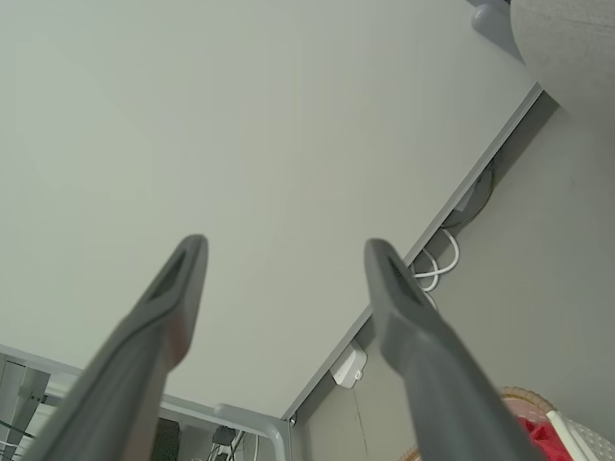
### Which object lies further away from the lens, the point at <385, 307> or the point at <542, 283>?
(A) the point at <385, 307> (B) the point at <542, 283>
B

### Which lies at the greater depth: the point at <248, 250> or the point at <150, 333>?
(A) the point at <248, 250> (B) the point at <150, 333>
A

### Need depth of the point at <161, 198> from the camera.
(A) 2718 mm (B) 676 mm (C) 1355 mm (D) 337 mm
B

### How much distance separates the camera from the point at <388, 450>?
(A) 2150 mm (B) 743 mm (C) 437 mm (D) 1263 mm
B

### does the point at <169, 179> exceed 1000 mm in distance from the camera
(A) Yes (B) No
B

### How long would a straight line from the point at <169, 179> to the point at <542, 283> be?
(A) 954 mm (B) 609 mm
B

